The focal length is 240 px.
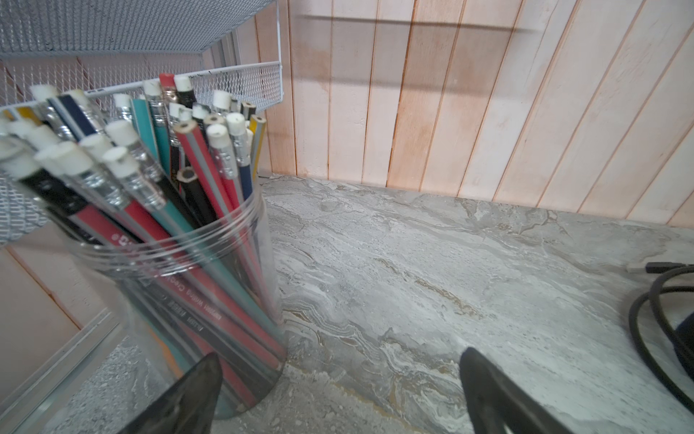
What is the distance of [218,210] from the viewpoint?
0.335ft

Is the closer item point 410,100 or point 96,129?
point 96,129

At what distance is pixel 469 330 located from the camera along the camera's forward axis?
0.767 ft

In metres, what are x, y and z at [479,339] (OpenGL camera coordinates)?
(0.122, -0.106, -0.227)

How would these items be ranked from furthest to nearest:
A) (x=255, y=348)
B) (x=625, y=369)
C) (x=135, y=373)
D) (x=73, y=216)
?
(x=625, y=369), (x=135, y=373), (x=255, y=348), (x=73, y=216)

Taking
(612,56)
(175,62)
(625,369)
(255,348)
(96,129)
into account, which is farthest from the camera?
(612,56)

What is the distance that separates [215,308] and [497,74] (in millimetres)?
463

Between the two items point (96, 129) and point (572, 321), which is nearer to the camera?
point (96, 129)

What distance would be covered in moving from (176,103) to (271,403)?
19.4cm

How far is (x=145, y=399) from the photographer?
0.563ft

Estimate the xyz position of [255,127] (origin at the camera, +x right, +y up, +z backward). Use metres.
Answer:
(-0.042, 0.038, -0.112)

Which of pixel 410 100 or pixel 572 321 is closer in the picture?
pixel 572 321

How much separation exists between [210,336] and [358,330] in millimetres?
134

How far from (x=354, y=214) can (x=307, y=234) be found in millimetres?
83

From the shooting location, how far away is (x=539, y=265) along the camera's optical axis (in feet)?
1.02

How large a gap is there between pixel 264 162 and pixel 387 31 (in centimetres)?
31.2

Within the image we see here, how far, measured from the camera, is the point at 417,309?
249 millimetres

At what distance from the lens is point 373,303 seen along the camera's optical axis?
0.823 feet

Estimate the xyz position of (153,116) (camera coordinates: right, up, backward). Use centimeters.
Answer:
(-9.9, 4.8, -12.3)

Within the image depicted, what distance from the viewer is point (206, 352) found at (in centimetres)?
13.5

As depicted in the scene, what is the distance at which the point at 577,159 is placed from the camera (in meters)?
0.42

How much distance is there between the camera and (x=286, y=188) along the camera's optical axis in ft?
1.40

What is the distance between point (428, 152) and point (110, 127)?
17.44 inches
